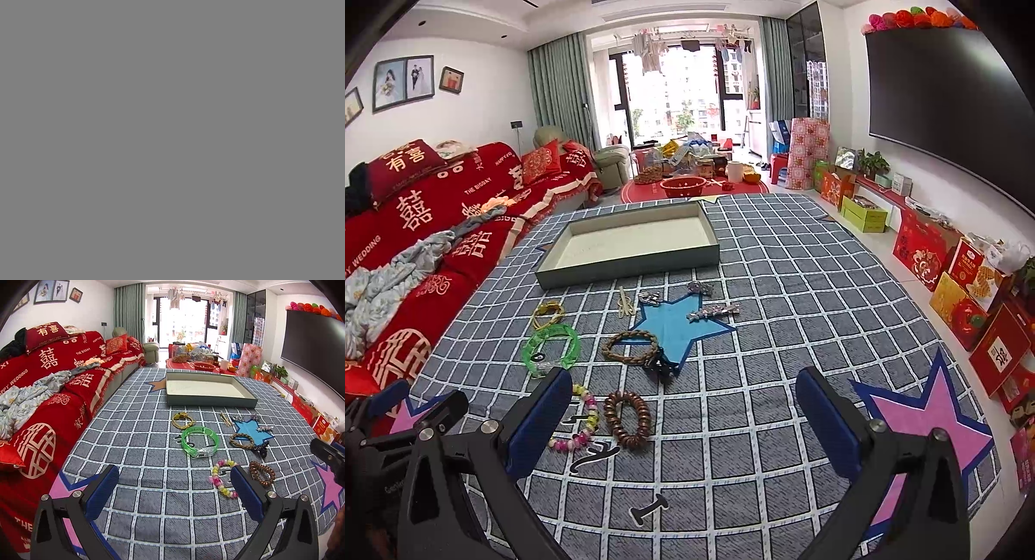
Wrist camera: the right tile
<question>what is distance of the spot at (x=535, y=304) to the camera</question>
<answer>14.3 in</answer>
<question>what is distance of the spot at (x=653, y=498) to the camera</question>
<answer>6.2 in</answer>
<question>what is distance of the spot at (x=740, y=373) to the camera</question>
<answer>9.6 in</answer>
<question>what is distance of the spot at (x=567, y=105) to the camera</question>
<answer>100.8 in</answer>
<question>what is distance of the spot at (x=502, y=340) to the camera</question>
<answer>12.1 in</answer>
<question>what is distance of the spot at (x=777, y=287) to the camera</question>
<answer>13.5 in</answer>
